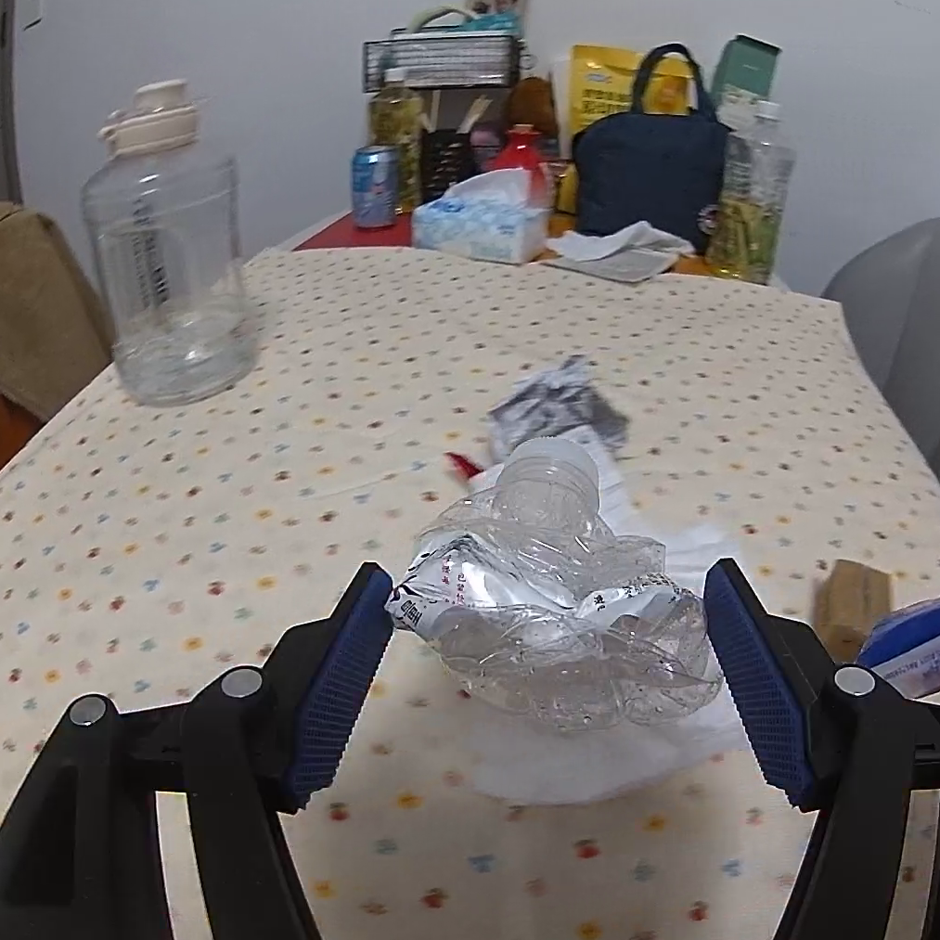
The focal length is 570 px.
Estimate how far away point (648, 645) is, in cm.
10.8
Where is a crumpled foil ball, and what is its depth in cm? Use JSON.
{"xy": [560, 410], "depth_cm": 29.7}
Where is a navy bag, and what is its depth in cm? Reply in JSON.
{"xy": [652, 178], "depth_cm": 68.8}
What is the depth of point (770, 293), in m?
0.615
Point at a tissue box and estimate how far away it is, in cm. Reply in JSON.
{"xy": [481, 225], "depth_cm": 60.1}
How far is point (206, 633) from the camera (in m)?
0.211
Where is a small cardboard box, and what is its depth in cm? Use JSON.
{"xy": [852, 610], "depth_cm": 22.1}
